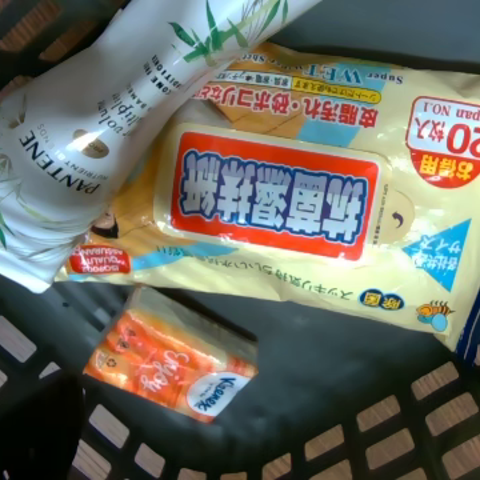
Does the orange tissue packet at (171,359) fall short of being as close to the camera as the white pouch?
Yes
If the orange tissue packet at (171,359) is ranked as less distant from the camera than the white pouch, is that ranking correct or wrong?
Wrong
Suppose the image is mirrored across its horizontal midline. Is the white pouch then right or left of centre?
Left
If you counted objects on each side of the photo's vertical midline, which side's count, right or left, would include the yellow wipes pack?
Right
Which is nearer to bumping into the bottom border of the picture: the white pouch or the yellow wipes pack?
The yellow wipes pack
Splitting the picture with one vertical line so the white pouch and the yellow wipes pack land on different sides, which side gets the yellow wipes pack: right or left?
Right
